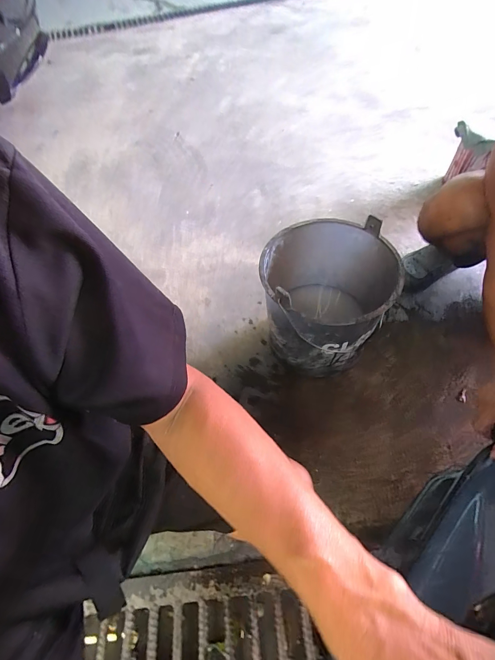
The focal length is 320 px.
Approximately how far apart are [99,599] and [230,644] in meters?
0.39

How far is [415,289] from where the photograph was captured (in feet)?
3.19

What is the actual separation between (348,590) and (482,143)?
1430mm

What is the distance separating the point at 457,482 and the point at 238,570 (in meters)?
0.46

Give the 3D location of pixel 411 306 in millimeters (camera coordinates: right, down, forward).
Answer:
(495, -72, 965)

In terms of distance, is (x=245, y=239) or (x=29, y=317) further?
(x=245, y=239)

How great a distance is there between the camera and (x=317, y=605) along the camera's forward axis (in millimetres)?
196

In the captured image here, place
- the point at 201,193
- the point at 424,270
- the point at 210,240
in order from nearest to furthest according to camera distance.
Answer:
the point at 424,270
the point at 210,240
the point at 201,193

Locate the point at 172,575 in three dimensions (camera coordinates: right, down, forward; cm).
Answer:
(-15.4, 50.8, 66.3)

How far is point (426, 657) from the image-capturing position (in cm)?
16.7

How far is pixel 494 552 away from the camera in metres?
0.43

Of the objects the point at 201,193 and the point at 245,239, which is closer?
the point at 245,239

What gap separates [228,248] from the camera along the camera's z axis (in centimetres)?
118.1

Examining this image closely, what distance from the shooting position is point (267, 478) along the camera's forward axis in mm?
241

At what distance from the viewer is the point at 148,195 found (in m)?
1.51

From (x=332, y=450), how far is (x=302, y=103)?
6.656 ft

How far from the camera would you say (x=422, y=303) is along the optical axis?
96.7 centimetres

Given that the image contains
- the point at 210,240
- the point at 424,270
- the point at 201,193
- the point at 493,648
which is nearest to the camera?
the point at 493,648

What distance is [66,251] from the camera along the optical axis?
0.648ft

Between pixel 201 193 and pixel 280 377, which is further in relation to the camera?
pixel 201 193

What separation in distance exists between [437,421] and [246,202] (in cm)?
103.9

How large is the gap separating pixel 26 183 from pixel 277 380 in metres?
0.72

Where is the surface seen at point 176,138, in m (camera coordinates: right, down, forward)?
(-0.422, -1.139, 1.905)
